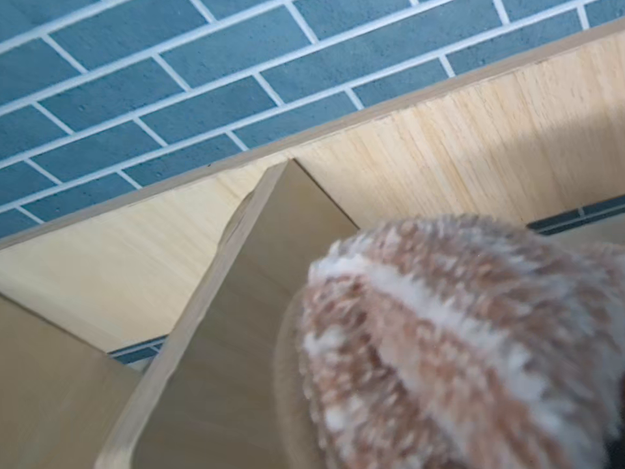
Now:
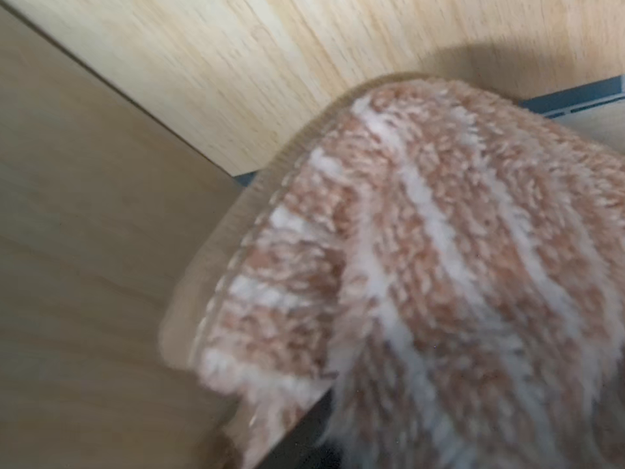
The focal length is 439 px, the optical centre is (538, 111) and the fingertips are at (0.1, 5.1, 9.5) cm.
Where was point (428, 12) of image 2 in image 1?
[526, 150]
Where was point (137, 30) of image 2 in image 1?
[359, 173]
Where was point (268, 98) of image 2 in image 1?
[423, 209]
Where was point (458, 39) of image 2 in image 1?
[545, 166]
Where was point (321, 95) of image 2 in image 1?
[455, 209]
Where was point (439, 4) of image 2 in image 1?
[533, 146]
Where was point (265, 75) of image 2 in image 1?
[423, 195]
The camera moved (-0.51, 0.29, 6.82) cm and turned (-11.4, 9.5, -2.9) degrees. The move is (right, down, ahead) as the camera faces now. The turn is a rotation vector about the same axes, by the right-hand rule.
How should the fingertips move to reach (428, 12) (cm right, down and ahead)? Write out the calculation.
In image 1: (526, 150)
Lens distortion: small, but non-square pixels can throw off triangulation
Depth by eye ~ 13.4 cm
Right of the camera ~ -3.4 cm
Down from the camera ~ -2.8 cm
From the fingertips = (right, down, depth) - fingertips = (-3.4, -2.8, 13.4) - (0.1, 5.1, 9.5) = (-3.5, -7.9, 3.9) cm
Between the fingers? no
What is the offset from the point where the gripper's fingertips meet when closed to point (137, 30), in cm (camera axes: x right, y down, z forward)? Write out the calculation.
In image 1: (359, 173)
Lens distortion: small
Without the rotation = (359, 173) rotated by (11.4, -9.5, 2.9) degrees = (268, 75)
Shift in x = 268 - 137 = 131 px
Pixels from centre = 268 - 538 = -270 px
Depth = (focal length * move right - pixels from centre * move ahead) / shift = (439 * (-0.51) - (-270) * 6.82) / 131 = (-223.89 - (-1841.4)) / 131 = 1617.51 / 131 = 12.3 cm
Right of the camera ~ -11.3 cm
Down from the camera ~ -2.1 cm
From the fingertips = (right, down, depth) - fingertips = (-11.3, -2.1, 12.3) - (0.1, 5.1, 9.5) = (-11.4, -7.2, 2.8) cm
Between the fingers? no
